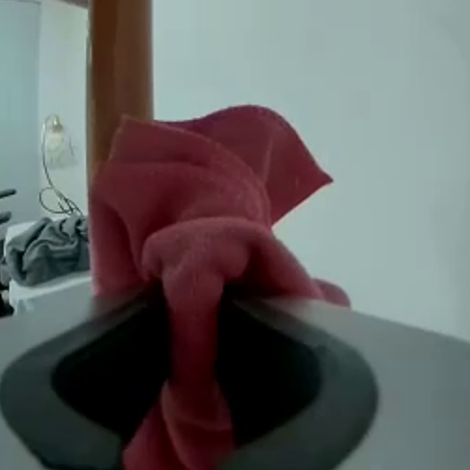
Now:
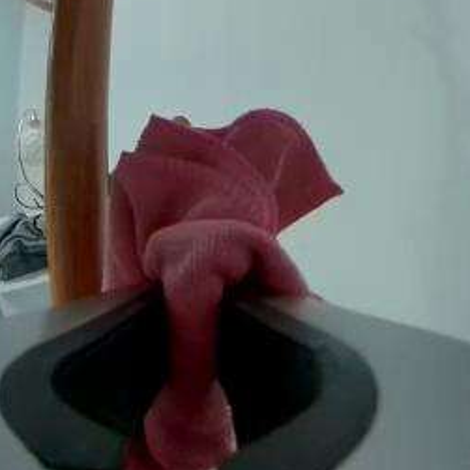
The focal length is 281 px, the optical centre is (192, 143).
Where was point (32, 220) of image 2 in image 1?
[58, 224]
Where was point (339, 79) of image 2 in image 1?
[366, 73]
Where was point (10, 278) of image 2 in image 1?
[36, 283]
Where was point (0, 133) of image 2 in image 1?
[22, 140]
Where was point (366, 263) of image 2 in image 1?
[398, 261]
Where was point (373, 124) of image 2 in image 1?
[402, 118]
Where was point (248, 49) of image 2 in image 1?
[269, 47]
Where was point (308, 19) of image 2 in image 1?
[330, 14]
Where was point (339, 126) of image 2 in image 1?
[367, 121]
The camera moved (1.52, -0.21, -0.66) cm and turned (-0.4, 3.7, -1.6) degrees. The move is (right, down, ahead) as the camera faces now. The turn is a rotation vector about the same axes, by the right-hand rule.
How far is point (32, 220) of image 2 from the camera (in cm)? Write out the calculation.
In image 1: (58, 224)
Lens distortion: too large to triangulate
Depth by eye ≈ 59.3 cm
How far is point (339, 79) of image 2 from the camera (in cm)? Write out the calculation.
In image 1: (366, 73)
Lens distortion: too large to triangulate
Depth by eye ≈ 51.9 cm
